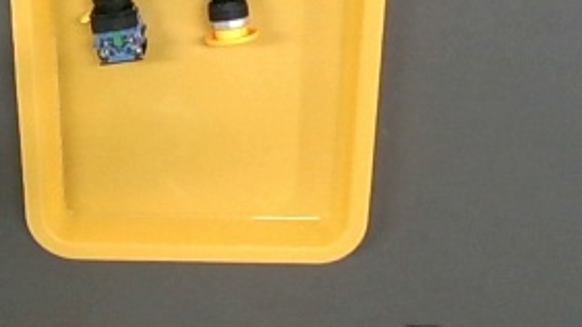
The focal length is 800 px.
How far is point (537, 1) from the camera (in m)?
0.592
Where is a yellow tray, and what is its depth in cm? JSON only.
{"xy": [201, 195], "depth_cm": 64.5}
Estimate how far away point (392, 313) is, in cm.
67.5
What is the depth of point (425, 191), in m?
0.641
